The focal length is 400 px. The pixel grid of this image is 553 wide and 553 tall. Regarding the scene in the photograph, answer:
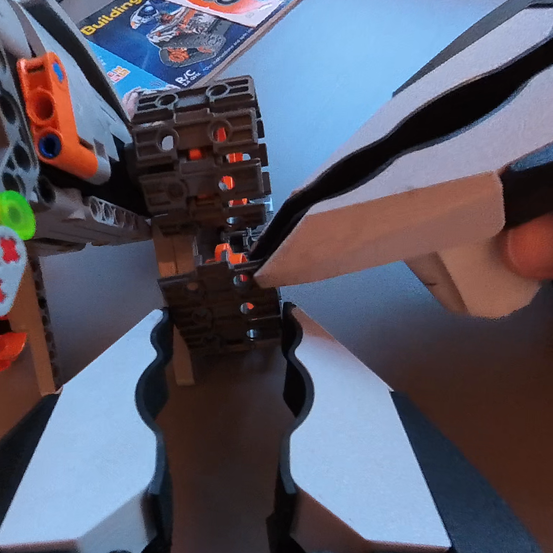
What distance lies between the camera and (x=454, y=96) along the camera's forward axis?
0.124 meters

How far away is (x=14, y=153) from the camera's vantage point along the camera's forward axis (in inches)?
3.11

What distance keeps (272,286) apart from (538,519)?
122mm

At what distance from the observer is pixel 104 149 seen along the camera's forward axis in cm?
11.6

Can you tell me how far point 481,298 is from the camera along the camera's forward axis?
12.7 cm

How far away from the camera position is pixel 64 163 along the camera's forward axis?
96 millimetres

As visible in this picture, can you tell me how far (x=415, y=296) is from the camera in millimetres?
184

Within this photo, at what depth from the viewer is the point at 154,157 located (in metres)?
0.123

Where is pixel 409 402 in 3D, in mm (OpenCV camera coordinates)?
(29, 29, 90)

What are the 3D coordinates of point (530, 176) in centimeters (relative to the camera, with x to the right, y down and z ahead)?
(4.9, -1.8, 9.0)

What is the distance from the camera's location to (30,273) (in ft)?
0.484

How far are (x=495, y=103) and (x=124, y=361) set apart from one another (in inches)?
4.75

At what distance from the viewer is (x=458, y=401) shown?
15.8 cm

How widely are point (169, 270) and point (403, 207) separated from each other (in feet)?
0.267

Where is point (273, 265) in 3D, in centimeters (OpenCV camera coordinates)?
(-0.2, -0.2, 12.1)
